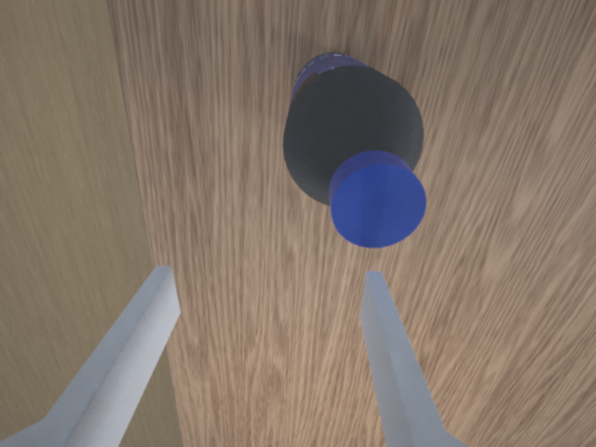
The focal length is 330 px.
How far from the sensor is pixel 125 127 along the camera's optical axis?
112.2 centimetres

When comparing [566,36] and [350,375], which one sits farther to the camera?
[350,375]

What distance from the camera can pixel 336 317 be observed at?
0.432 meters

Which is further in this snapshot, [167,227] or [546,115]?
[167,227]

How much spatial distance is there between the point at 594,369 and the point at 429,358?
237mm

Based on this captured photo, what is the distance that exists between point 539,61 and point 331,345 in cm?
38.6

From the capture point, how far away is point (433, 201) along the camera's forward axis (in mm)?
347

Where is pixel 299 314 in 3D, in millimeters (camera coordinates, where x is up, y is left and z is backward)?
(-118, -2, -431)

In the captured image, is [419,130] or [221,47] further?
[221,47]

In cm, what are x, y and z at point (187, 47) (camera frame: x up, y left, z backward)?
(14.9, 9.3, -28.0)

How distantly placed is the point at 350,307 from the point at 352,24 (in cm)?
31.1

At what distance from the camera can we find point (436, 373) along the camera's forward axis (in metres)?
0.485

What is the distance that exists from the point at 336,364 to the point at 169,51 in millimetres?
434

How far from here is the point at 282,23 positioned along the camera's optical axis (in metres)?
0.270

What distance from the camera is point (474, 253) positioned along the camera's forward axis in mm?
379

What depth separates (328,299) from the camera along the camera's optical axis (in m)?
0.417

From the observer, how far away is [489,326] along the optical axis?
435 millimetres
